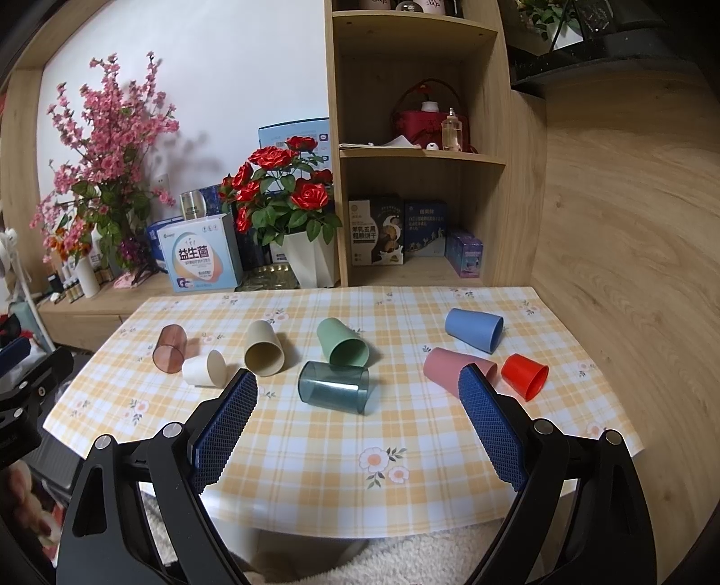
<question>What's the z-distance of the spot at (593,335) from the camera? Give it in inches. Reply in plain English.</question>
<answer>The photo places the spot at (593,335) at a depth of 16.8 in.</answer>
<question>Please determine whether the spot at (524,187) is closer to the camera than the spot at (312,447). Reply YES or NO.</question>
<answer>NO</answer>
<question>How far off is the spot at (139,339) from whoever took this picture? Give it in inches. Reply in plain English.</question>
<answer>The photo places the spot at (139,339) at a depth of 22.2 in.</answer>
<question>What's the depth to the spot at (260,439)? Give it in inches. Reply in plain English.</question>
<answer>Along the camera's viewing axis, the spot at (260,439) is 13.8 in out.</answer>
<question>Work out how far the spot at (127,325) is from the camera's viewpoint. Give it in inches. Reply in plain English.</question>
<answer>From the viewpoint of this photo, the spot at (127,325) is 24.6 in away.</answer>
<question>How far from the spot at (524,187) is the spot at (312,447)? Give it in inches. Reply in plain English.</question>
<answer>Taking depth into account, the spot at (312,447) and the spot at (524,187) are 29.1 in apart.</answer>
